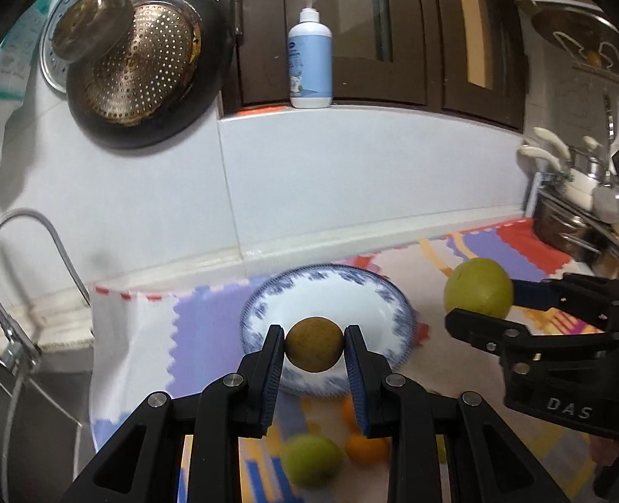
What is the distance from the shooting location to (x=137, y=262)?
335 mm

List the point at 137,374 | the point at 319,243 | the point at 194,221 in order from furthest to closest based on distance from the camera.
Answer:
the point at 319,243 → the point at 194,221 → the point at 137,374

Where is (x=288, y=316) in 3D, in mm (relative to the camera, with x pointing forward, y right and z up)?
(325, -27, -85)

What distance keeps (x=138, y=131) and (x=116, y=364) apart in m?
0.30

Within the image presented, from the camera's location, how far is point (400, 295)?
331 mm

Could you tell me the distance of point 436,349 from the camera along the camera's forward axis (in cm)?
26.4

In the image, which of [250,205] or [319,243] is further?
[319,243]

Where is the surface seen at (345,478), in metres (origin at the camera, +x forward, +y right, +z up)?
(0.153, 0.030, -0.192)

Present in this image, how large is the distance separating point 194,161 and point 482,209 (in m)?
0.57

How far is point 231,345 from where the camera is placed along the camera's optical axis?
291mm

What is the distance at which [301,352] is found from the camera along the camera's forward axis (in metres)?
0.10

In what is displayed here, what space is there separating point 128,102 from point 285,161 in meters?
0.22

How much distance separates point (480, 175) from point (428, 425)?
54.6 cm

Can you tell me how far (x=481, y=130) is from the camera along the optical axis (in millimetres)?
379

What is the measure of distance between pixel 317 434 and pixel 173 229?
31.6 centimetres

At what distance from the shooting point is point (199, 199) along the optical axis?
32.3 cm

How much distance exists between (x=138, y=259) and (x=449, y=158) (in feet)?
1.80

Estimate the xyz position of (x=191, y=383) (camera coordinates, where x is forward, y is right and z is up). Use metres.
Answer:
(0.242, -0.136, -0.148)

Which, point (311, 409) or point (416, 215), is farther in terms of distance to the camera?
point (416, 215)

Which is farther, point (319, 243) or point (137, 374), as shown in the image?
point (319, 243)

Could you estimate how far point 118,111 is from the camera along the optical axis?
196mm

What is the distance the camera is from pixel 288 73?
297 mm

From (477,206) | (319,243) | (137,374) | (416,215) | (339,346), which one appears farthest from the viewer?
(477,206)
